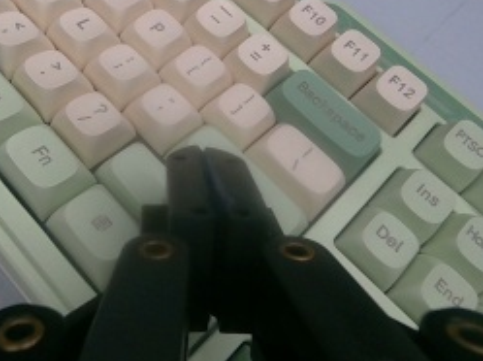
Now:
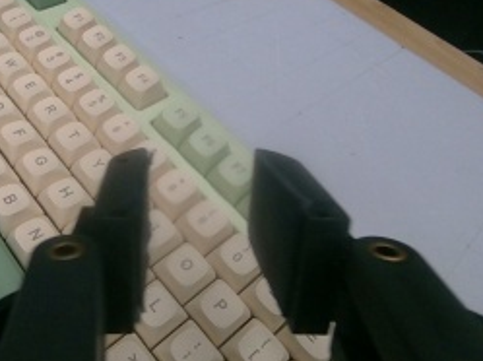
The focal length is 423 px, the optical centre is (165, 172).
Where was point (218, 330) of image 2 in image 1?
[154, 50]
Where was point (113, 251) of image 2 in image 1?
on the gripper
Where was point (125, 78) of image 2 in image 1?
out of view
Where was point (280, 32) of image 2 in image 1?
out of view
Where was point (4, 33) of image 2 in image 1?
out of view
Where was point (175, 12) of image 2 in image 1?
out of view
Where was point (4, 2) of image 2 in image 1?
out of view
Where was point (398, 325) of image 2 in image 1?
on the gripper
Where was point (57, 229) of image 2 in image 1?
out of view
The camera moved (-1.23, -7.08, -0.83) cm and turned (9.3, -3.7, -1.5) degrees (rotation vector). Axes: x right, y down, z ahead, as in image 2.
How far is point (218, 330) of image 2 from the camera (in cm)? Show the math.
Match in image 1: (154, 50)
Lens distortion: small
Corrected for the turn = (154, 50) rotated by (-9.3, 3.7, 1.5) degrees = (184, 122)
Parallax in y = 122 - 330 = -208 px
Pixels from centre = 122 - 172 = -50 px
Depth = (focal length × move down - pixels from centre × move ahead) / parallax = (423 × (-7.08) - (-50) × (-0.83)) / (-208) = (-2994.84 - 41.5) / (-208) = -3036.34 / (-208) = 14.6 cm
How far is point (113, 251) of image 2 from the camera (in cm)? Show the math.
Match in image 1: it moves with the camera, so can't triangulate
Estimated depth ≈ 7.6 cm
